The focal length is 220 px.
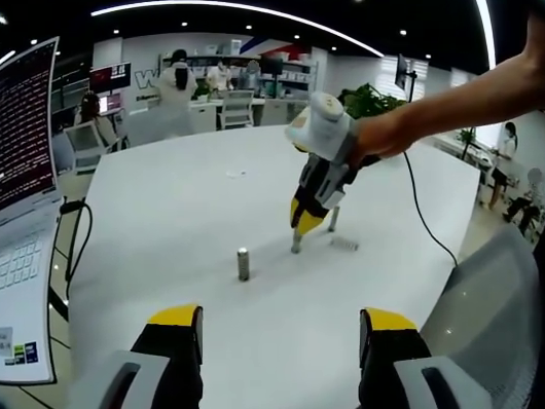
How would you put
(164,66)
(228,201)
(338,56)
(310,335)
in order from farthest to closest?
(338,56) → (164,66) → (228,201) → (310,335)

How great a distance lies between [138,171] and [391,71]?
6.554 metres

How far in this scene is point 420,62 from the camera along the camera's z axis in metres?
3.853

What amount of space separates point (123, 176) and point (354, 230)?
0.724 metres

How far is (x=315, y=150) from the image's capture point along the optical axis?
0.821ft

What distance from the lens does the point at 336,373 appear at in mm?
187

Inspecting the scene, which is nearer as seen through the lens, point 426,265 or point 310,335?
point 310,335

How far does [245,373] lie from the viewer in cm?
18.8

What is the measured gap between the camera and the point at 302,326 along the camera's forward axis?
0.247 m

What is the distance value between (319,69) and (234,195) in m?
7.372

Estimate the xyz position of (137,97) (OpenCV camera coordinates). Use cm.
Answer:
(-356.4, -280.6, 436.5)

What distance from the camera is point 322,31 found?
15.251 feet

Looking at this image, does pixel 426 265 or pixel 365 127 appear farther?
pixel 426 265

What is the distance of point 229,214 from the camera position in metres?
0.458

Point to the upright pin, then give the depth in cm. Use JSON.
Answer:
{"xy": [243, 263], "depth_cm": 29.1}

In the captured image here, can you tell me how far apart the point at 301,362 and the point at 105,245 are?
41.0cm

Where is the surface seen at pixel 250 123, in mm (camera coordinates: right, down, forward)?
(-342, -1213, 3104)

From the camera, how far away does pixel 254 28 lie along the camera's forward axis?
15.241 ft
